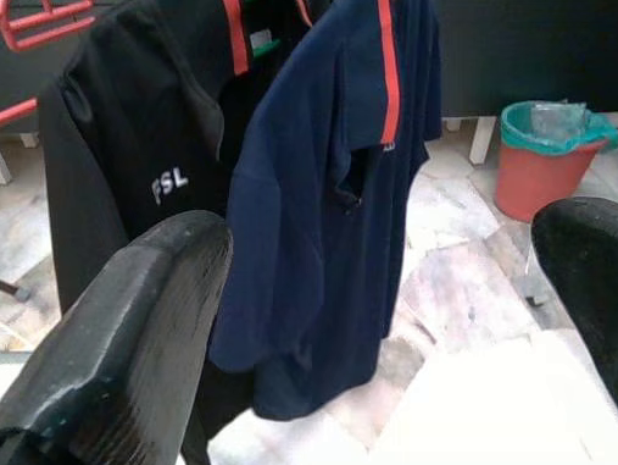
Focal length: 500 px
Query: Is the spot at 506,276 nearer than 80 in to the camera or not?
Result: yes
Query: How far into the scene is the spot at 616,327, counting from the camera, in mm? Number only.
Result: 79
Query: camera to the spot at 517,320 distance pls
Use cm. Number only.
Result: 110.9
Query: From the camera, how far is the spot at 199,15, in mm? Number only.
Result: 344
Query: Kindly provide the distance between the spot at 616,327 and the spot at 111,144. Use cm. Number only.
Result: 32.7
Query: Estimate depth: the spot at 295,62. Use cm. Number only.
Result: 35.4
